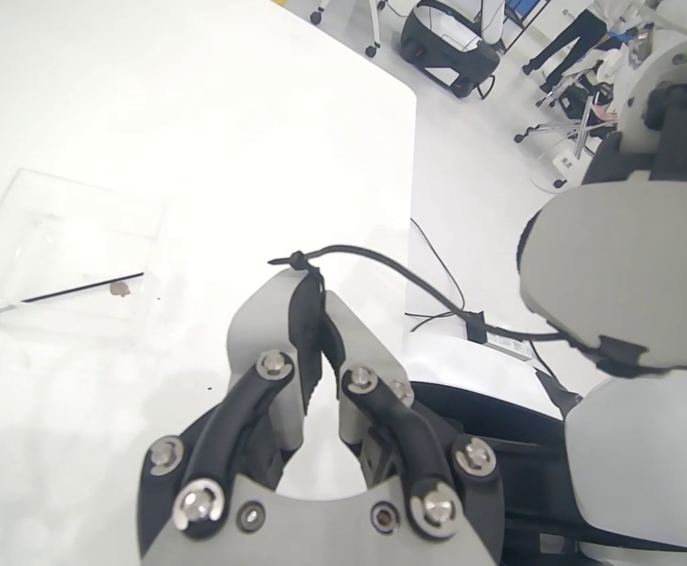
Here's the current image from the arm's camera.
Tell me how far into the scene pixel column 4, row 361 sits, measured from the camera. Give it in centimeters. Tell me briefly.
Around 16.6 cm.
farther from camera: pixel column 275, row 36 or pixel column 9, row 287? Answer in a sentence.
It's pixel column 275, row 36.
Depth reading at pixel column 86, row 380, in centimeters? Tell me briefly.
18.3 cm.
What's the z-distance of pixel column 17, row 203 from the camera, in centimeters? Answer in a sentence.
Its depth is about 20.7 cm.
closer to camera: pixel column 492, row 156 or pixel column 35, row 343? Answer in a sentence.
Pixel column 35, row 343 is closer.
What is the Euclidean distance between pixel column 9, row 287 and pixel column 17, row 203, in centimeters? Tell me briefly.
Close to 6.8 cm.
